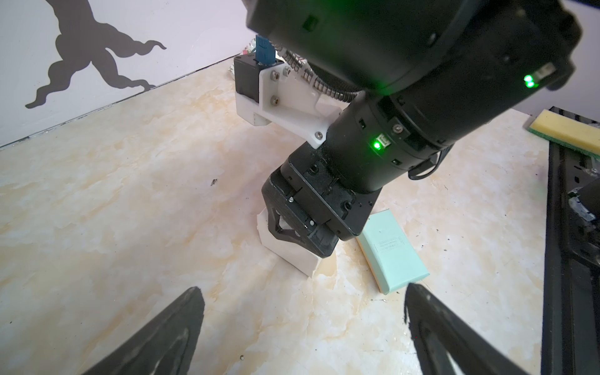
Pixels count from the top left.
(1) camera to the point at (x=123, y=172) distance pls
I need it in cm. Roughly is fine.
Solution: Approx. 32 cm.
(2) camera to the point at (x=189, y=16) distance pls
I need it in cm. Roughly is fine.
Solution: Approx. 46 cm.
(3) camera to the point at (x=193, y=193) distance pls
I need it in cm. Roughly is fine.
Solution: Approx. 30 cm.
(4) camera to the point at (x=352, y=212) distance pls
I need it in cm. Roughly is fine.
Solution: Approx. 14 cm.
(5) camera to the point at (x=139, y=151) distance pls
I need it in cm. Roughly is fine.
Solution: Approx. 34 cm.
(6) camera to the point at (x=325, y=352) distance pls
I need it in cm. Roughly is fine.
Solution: Approx. 20 cm.
